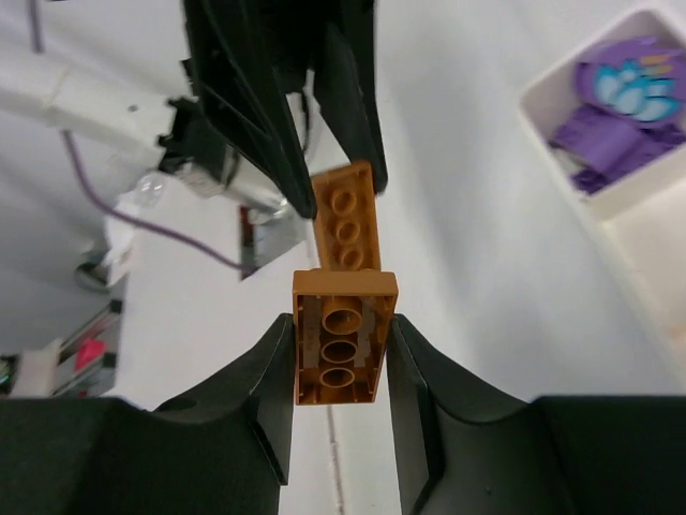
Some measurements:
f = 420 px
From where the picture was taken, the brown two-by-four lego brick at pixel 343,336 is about 14.1 cm away.
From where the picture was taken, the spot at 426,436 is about 7.4 cm away.
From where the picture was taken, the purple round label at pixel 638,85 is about 24.5 cm away.
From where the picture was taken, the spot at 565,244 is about 30.1 cm away.
